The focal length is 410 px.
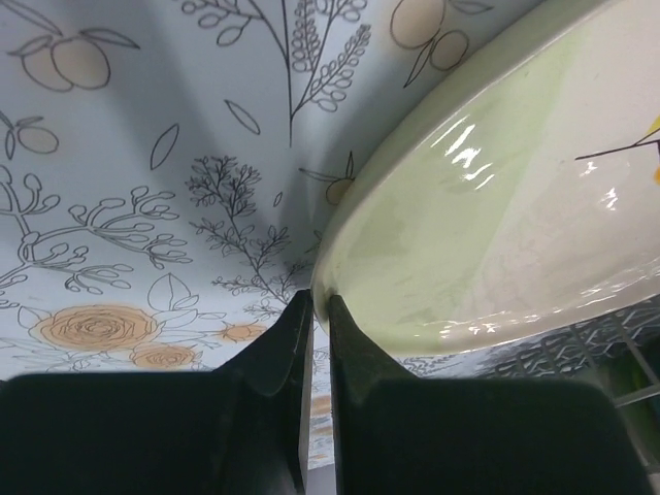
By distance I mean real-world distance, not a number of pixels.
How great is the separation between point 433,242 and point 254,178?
3.07 inches

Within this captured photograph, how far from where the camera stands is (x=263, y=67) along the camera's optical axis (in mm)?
75

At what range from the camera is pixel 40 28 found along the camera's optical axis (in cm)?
6.2

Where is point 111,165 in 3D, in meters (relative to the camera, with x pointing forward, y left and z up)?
(0.087, 0.046, 0.019)

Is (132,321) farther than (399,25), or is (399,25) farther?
(132,321)

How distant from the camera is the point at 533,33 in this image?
0.251ft

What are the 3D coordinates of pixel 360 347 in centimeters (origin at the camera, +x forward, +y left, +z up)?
(9.3, -0.9, -2.2)

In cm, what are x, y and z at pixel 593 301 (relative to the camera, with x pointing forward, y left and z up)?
(23.9, -16.2, -3.0)

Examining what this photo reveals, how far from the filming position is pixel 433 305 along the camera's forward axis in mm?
202

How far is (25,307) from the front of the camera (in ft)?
0.410

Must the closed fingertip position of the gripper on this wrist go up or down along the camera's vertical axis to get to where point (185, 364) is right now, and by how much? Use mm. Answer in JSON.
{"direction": "down", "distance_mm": 37}

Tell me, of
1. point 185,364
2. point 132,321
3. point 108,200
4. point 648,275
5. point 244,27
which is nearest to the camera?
point 244,27

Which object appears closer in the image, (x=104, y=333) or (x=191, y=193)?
(x=191, y=193)

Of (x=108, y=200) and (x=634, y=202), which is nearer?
(x=108, y=200)

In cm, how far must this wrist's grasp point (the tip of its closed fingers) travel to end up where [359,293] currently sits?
2.7

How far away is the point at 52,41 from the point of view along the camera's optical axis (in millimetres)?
64

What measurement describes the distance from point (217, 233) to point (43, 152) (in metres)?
0.046

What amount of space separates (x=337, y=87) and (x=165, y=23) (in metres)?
0.034

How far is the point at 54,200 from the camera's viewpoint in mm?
92

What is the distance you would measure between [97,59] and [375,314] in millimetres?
153

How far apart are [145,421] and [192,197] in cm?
7.6

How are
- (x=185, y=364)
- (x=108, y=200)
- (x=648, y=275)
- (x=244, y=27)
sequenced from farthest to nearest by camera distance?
(x=648, y=275)
(x=185, y=364)
(x=108, y=200)
(x=244, y=27)

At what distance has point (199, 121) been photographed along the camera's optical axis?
0.271ft

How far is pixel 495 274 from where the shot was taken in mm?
185

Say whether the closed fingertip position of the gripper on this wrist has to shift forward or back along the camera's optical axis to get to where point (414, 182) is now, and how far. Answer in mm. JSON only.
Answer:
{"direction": "back", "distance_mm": 30}

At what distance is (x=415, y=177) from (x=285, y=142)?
0.144 ft

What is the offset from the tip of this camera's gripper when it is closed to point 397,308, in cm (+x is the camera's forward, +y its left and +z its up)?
(4.5, -3.8, -1.0)
